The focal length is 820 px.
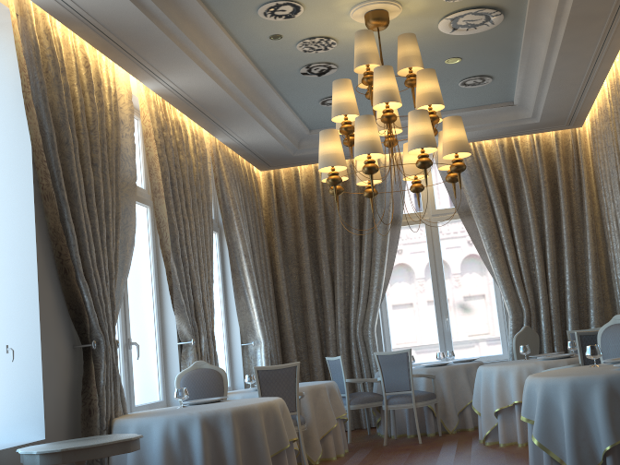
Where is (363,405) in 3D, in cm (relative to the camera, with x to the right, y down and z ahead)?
(70, 222, 1051)

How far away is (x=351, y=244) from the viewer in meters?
12.4

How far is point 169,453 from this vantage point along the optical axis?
20.7 feet

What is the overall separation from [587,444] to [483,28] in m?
4.56

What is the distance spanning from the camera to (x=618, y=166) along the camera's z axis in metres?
9.93

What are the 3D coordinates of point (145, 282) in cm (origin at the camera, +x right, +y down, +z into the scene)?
(-182, 56, 927)

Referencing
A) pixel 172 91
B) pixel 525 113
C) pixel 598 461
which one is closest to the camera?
pixel 598 461

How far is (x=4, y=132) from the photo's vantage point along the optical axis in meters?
6.64

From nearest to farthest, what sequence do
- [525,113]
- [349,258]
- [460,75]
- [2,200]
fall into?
[2,200]
[460,75]
[525,113]
[349,258]

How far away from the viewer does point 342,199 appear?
12729 mm

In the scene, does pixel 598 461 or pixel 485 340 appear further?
pixel 485 340

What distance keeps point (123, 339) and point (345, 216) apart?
5.26 m

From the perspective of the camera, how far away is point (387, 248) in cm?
1225

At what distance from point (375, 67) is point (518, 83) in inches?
147

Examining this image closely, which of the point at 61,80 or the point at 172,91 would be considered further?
the point at 172,91

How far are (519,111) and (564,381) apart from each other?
6495mm

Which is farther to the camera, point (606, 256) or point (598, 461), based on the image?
point (606, 256)

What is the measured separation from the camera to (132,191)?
804cm

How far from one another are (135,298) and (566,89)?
5724 millimetres

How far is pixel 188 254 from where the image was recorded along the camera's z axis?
9236mm

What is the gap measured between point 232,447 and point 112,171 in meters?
2.82

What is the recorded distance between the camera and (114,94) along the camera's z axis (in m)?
8.01

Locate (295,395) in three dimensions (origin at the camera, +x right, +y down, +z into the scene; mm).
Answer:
(-141, 1657, 8384)
